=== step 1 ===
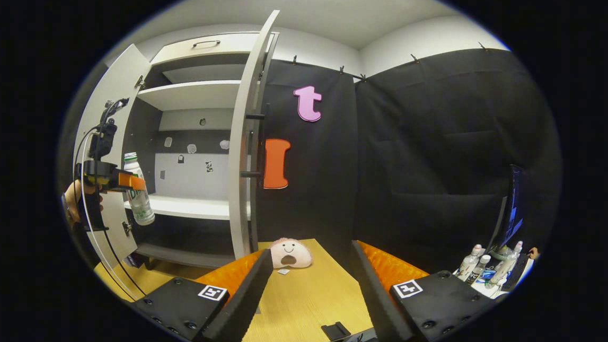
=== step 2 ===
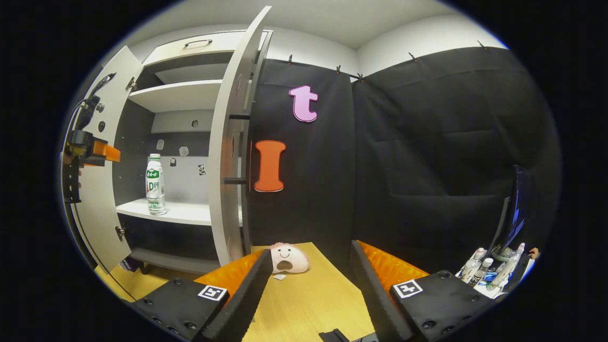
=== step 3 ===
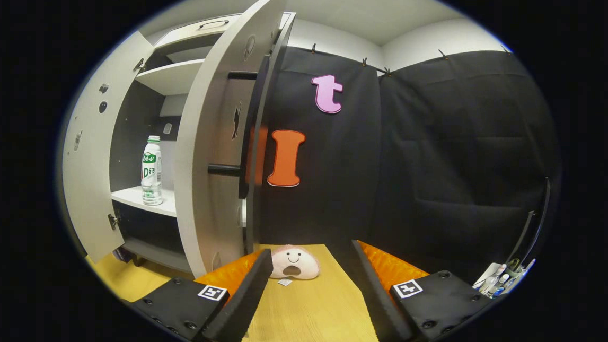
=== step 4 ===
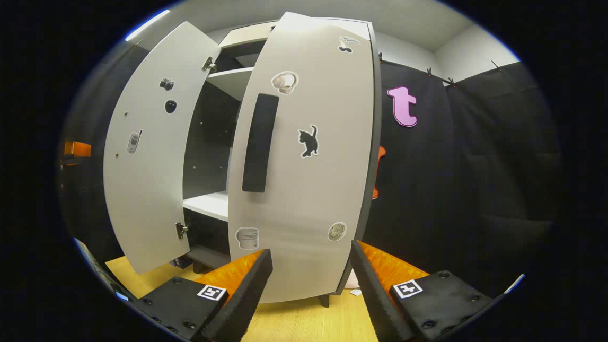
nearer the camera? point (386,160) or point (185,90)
point (185,90)
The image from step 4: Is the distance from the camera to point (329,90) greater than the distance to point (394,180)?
no
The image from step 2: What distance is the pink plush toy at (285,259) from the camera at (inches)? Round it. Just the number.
26
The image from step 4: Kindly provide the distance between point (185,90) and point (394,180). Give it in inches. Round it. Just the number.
42
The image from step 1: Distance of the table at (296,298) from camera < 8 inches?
no
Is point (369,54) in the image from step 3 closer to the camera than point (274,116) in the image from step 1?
no
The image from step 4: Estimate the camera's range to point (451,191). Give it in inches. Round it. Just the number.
32
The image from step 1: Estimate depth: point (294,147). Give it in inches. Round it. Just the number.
43
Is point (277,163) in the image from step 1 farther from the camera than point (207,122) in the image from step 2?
yes
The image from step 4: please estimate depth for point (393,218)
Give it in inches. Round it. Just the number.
34
